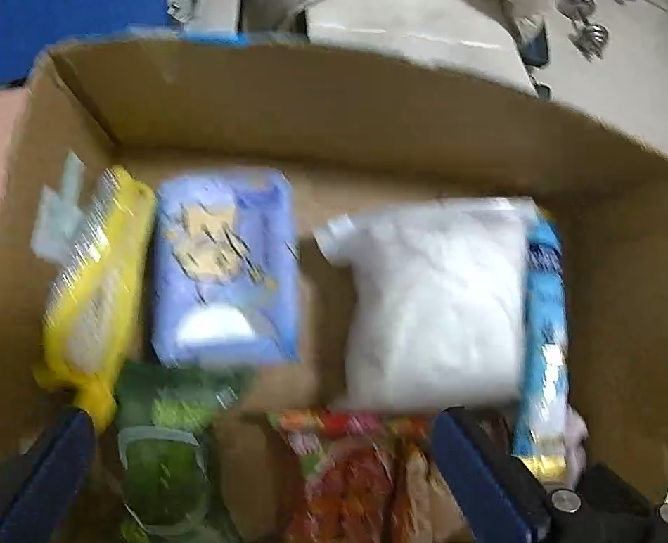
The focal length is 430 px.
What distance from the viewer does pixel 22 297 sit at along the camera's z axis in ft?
0.465

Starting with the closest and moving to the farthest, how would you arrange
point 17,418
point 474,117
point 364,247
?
point 17,418
point 474,117
point 364,247

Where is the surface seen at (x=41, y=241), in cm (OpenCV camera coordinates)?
(-12.3, -1.4, 15.3)

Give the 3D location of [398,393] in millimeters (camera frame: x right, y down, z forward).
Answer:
(33, 59, 204)

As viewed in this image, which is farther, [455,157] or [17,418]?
[455,157]

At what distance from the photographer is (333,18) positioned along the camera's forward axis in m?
0.607

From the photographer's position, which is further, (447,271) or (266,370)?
(266,370)

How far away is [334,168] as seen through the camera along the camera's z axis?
0.249 metres

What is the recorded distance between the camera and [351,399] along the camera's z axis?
0.215m

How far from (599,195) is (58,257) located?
0.322 m

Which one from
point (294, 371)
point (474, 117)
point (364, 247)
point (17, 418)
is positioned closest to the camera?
point (17, 418)

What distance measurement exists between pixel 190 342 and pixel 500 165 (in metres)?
0.193

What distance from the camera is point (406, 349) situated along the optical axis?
0.652 feet

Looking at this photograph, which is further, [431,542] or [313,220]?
[313,220]

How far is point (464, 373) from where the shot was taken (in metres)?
0.203

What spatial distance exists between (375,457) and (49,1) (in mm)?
674

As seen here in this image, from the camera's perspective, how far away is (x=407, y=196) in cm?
25.7

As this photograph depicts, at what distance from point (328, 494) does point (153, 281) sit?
139mm

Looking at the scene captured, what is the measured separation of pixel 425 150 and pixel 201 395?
0.168 m

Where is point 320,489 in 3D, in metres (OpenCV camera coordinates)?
(-0.003, 0.109, 0.197)

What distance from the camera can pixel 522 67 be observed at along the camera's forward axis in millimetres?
675

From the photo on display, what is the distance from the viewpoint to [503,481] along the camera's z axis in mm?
79

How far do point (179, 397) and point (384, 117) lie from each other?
160 mm
